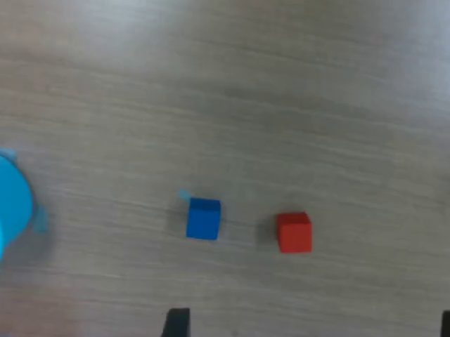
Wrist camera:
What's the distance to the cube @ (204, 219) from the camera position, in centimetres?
Roughly 34.1 cm.
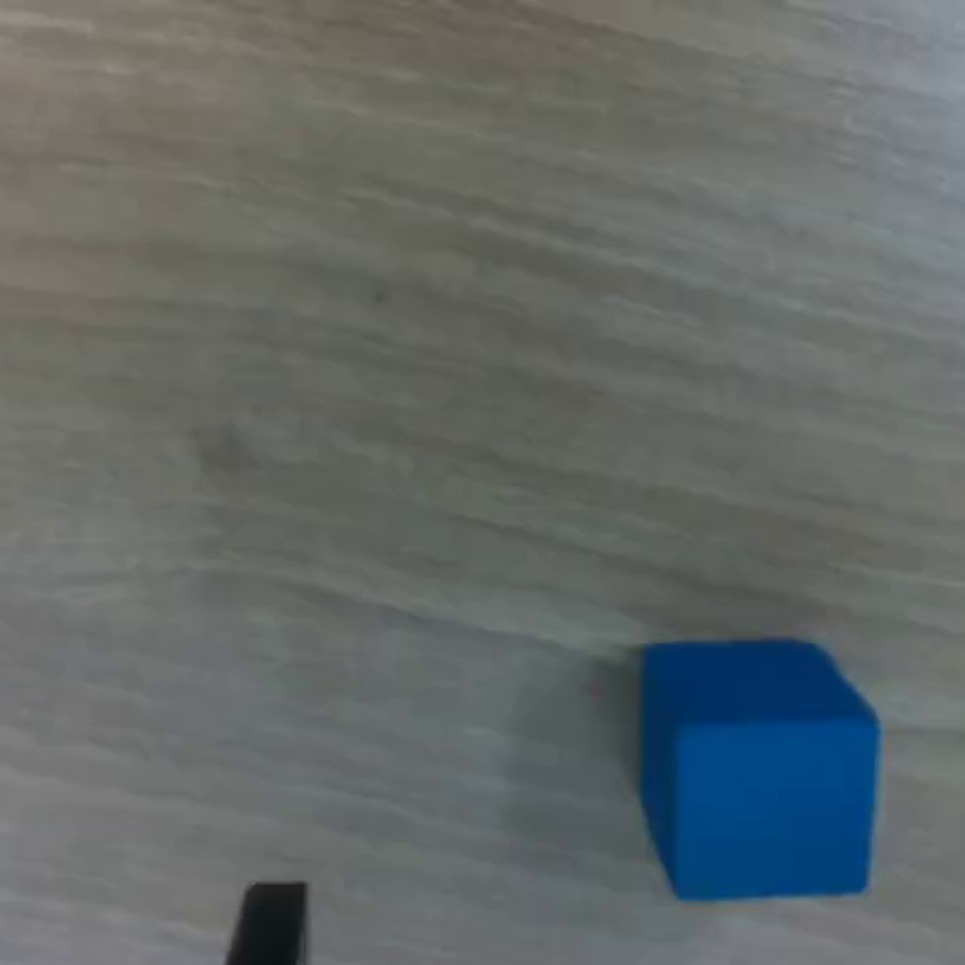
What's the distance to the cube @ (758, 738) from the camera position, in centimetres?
Roughly 15.5 cm.
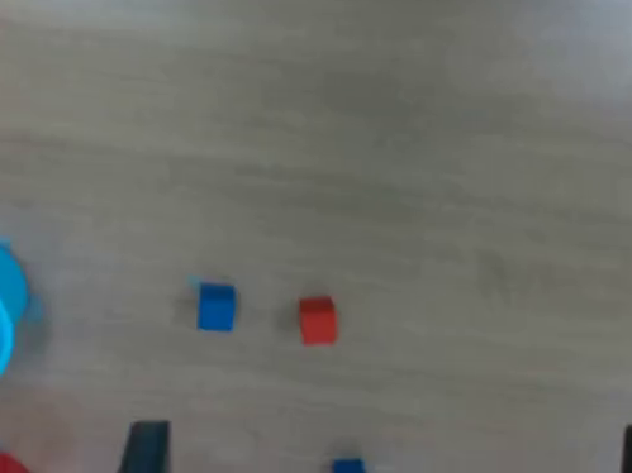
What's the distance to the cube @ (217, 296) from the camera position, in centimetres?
Roughly 56.6 cm.
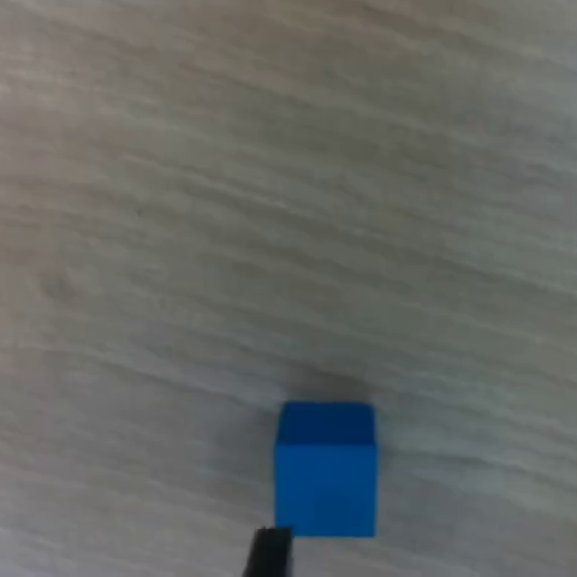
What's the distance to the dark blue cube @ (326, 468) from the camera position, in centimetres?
Roughly 18.0 cm.
